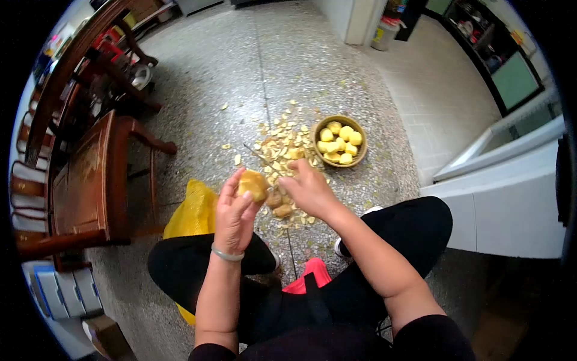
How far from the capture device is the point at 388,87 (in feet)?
2.576

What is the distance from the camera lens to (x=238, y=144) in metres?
0.753

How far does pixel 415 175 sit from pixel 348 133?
375mm

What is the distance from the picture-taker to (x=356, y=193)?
2.281 ft

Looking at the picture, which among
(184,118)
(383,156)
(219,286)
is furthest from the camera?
(184,118)

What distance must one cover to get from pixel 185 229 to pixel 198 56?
1015 millimetres

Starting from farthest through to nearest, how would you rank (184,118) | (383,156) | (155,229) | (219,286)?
(184,118), (383,156), (155,229), (219,286)

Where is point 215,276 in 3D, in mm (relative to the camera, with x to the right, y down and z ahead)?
(-129, 165, 267)

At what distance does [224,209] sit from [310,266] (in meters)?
0.461

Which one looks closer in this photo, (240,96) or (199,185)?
(199,185)

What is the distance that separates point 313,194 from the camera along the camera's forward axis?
0.918 ft

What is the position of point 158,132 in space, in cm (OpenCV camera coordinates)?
(-72.1, -26.2, 79.3)

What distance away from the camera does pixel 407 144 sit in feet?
2.400

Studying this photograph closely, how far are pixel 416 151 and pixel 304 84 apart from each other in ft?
2.048

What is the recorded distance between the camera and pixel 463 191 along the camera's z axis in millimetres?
391

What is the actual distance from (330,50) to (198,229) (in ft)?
3.563

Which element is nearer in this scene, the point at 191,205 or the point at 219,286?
the point at 219,286

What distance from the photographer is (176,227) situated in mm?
578

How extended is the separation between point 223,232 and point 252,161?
0.492 metres

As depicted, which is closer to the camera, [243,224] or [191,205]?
[243,224]

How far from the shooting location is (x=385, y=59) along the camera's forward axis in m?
0.838

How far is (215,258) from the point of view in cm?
27.4

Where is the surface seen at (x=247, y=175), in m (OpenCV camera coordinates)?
(-0.068, -0.009, 0.284)
